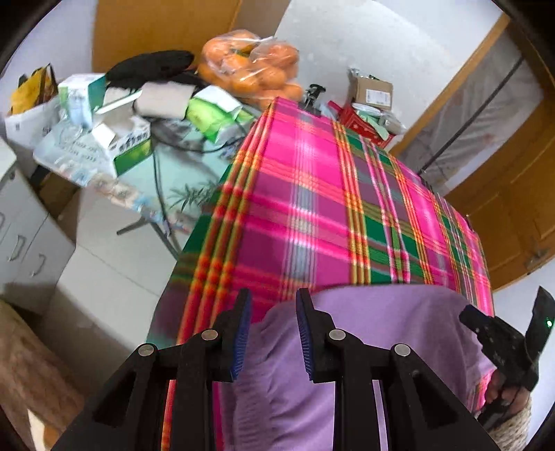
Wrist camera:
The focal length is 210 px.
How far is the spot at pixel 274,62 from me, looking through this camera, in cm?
40

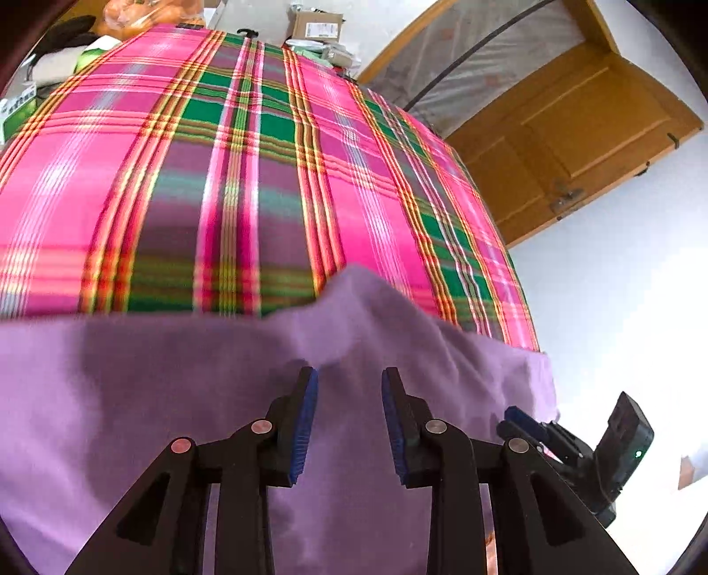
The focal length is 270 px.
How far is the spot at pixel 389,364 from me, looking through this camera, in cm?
17

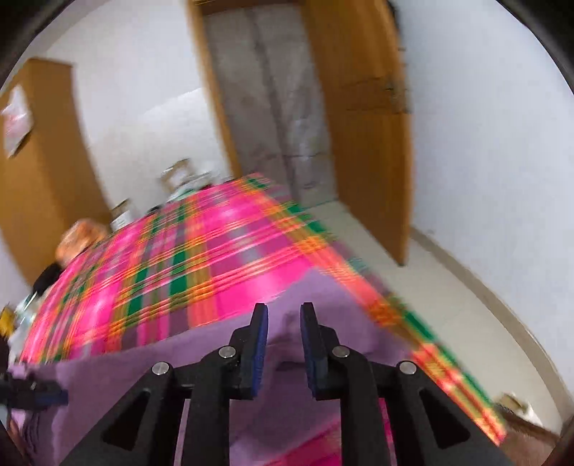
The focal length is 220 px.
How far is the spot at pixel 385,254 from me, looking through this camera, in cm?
125

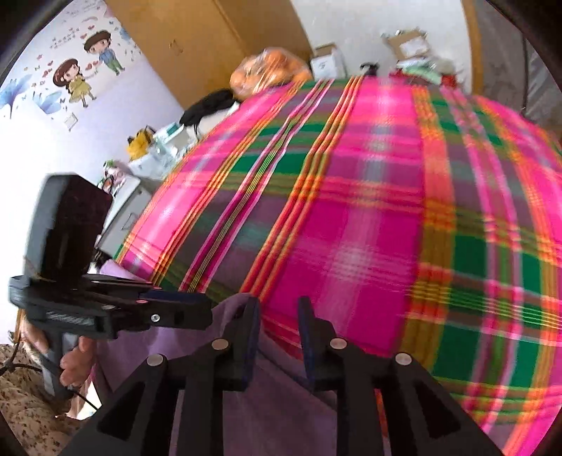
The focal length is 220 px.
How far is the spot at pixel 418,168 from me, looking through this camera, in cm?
18

